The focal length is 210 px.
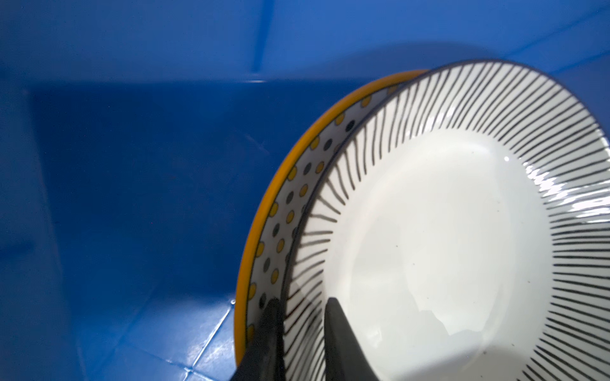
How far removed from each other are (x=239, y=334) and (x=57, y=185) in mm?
94

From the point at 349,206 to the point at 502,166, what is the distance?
0.103m

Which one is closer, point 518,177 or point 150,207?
point 150,207

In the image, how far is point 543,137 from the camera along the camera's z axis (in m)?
0.120

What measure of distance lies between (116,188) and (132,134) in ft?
0.076

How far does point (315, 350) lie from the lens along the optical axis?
0.307ft

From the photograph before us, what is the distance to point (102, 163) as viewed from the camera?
93mm

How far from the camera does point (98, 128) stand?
91 mm

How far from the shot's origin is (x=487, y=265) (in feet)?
0.445

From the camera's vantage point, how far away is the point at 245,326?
0.073 metres

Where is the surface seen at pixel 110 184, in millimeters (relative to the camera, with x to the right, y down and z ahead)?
(-84, -2, 94)

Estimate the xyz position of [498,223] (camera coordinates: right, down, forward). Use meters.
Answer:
(0.124, 0.019, 0.135)

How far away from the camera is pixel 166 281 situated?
10.2 cm

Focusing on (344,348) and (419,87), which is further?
(419,87)

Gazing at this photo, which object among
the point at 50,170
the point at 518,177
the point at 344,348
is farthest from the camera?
the point at 518,177

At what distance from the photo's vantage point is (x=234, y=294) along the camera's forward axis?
0.366 feet

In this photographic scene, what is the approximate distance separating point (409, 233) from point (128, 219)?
13.9 cm

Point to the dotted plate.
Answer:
[283, 210]
